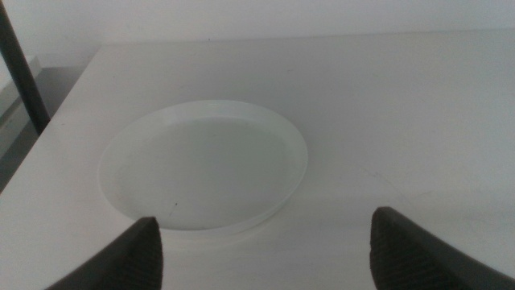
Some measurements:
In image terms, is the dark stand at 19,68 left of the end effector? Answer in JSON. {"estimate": true}
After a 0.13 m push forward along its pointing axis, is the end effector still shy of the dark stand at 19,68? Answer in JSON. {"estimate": true}
